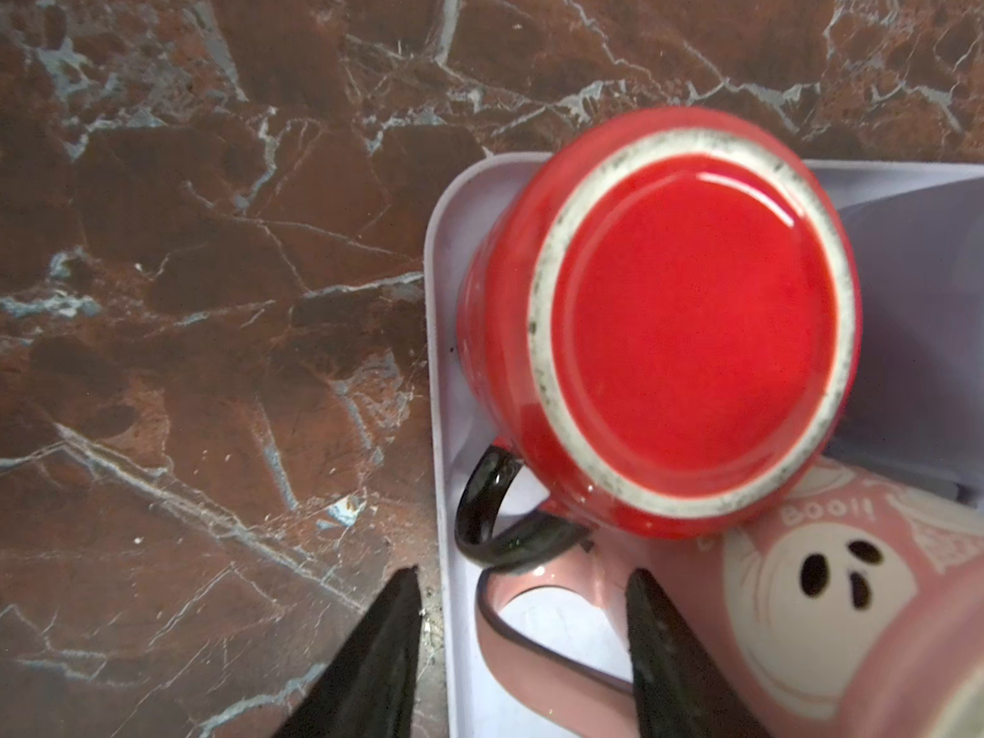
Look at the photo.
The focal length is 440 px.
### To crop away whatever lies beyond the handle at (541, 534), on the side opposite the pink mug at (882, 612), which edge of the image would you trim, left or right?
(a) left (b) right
a

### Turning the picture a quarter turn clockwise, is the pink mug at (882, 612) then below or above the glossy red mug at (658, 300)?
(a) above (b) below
b

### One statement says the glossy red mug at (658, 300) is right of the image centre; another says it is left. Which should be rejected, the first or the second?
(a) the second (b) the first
a

